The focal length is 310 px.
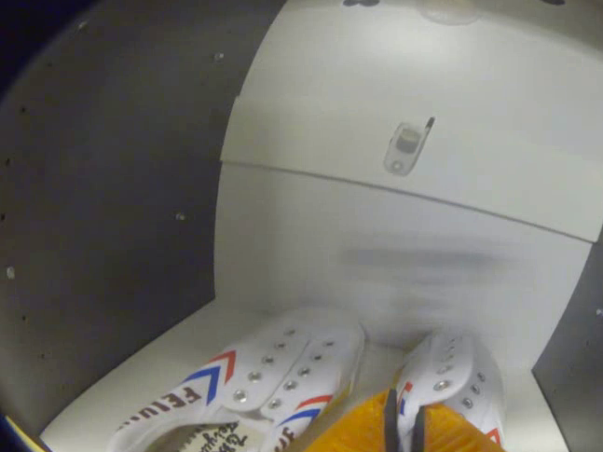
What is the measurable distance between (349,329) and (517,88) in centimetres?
26.0

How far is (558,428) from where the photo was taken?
115 mm

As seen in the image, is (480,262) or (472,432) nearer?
(472,432)

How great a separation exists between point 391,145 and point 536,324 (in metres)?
0.213

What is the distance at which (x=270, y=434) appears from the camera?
0.378ft

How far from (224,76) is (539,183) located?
0.279 metres

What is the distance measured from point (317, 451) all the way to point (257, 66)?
319mm

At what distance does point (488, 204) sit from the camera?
19.4 cm

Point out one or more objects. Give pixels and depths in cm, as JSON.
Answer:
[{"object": "white panel", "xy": [440, 71], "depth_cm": 19.6}, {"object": "back wall", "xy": [403, 276], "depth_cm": 22.9}, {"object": "small metal fitting", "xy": [403, 148], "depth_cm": 21.4}]

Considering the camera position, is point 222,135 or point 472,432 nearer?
point 472,432

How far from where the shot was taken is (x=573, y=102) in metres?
0.155

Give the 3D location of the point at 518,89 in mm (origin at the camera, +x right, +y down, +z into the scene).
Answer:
(152, -134, 173)

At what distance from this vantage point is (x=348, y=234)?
0.792ft

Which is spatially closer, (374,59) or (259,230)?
(374,59)

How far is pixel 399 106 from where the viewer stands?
0.695 feet

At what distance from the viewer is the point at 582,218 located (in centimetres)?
16.2

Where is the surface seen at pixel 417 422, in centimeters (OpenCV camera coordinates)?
(4.1, 9.3, 9.5)

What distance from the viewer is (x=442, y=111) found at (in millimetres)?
200
